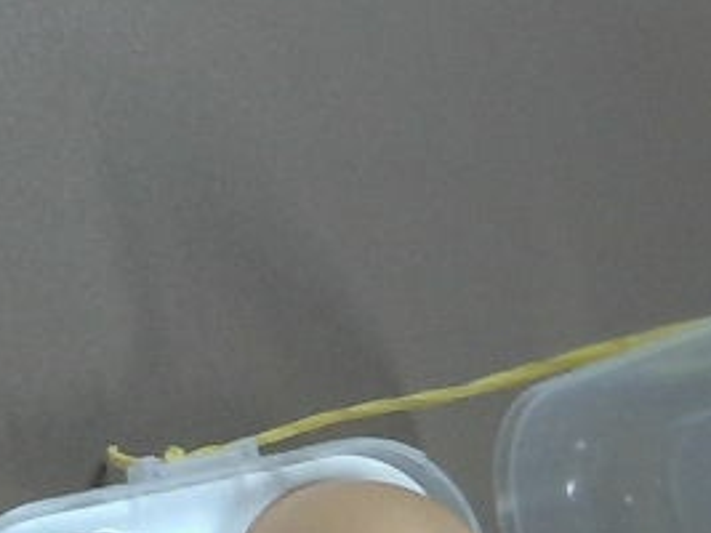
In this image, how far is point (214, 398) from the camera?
0.247m

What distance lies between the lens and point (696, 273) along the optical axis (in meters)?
0.328

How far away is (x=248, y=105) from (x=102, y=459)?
0.088 metres

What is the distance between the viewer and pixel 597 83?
0.333m

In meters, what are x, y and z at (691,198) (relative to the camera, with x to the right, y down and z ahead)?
(0.087, -0.018, 0.336)

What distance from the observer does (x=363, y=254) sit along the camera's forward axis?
0.909 feet

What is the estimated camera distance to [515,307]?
294 mm

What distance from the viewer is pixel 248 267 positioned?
26.1 centimetres

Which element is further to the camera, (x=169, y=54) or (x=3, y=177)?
(x=169, y=54)

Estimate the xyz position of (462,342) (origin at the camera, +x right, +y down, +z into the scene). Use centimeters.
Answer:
(2.4, 1.7, 28.3)

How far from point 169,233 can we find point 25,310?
0.036 meters

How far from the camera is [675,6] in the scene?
1.176 ft

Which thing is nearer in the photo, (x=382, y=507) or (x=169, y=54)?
(x=382, y=507)

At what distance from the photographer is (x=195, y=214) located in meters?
0.258

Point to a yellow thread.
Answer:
[507, 382]

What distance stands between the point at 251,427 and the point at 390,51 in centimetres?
10.2

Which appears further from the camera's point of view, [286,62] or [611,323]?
[611,323]

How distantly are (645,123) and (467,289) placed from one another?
82mm
